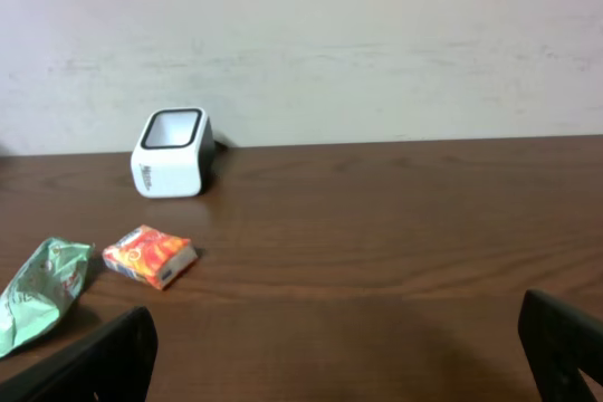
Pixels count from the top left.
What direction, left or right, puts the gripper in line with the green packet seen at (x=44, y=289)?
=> left
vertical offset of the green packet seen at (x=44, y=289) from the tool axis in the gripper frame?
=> 119 millimeters down
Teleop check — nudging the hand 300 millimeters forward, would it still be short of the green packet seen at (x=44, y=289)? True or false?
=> false
